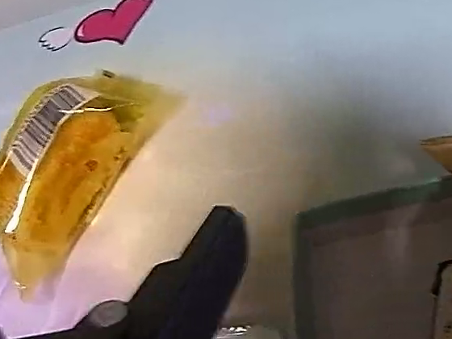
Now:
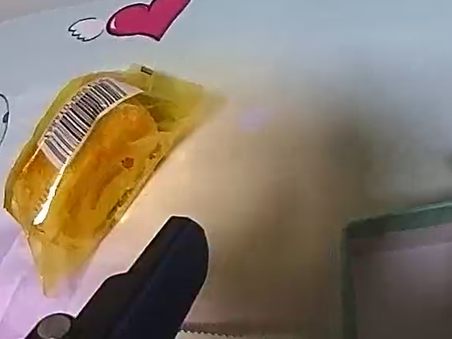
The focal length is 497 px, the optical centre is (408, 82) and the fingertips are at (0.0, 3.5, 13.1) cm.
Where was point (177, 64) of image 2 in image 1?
[139, 66]
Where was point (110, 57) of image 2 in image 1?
[77, 64]
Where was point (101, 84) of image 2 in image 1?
[62, 90]
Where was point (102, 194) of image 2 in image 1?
[71, 198]
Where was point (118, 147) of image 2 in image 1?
[82, 150]
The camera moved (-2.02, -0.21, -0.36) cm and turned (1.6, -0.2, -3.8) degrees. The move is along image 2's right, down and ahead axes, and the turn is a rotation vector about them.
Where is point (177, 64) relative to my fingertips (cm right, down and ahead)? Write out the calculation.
In image 1: (139, 66)
Lens distortion: too large to triangulate
Depth ≈ 24.8 cm
Right of the camera ≈ -12.5 cm
Down from the camera ≈ -1.0 cm
From the fingertips = (right, down, depth) − fingertips = (-12.5, -1.0, 24.8) − (0.0, 3.5, 13.1) = (-12.5, -4.5, 11.7) cm
If I closed now, would that point be between the fingertips? no
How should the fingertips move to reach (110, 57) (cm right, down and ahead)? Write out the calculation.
In image 1: (77, 64)
Lens distortion: too large to triangulate
Depth ≈ 25.0 cm
Right of the camera ≈ -17.2 cm
Down from the camera ≈ -1.4 cm
From the fingertips = (right, down, depth) − fingertips = (-17.2, -1.4, 25.0) − (0.0, 3.5, 13.1) = (-17.2, -4.9, 11.9) cm
If I closed now, would that point be between the fingertips? no
